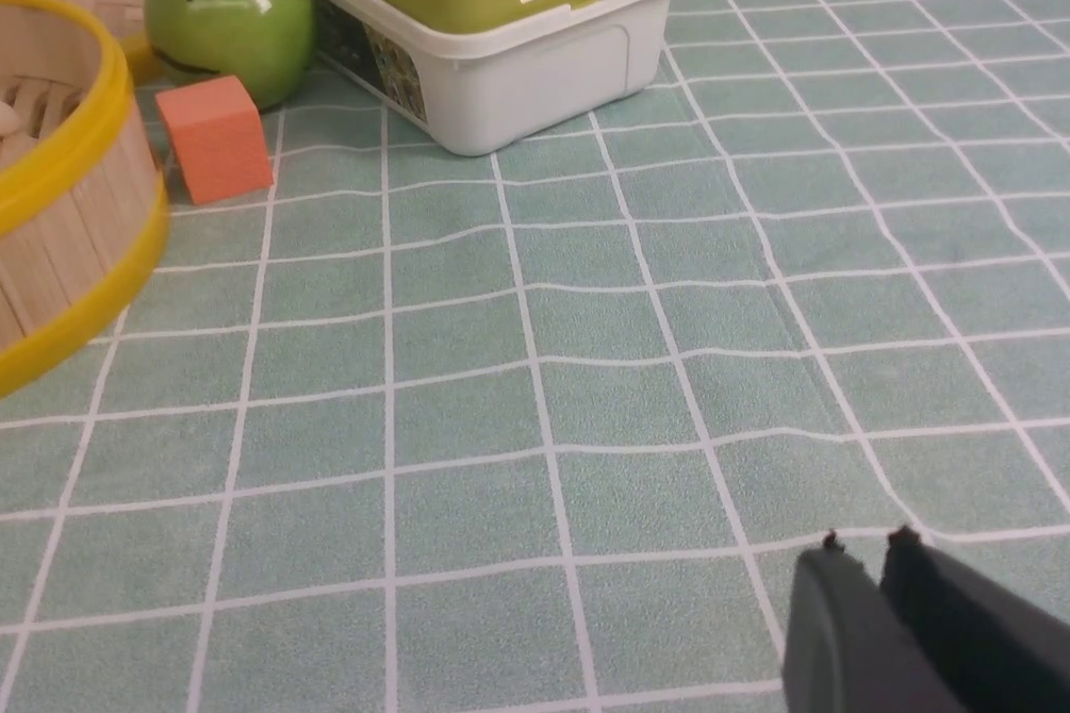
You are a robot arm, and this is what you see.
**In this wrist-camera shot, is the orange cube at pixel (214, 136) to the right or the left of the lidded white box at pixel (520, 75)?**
left

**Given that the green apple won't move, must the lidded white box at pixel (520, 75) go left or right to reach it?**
left

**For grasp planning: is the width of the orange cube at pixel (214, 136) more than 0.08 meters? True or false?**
false

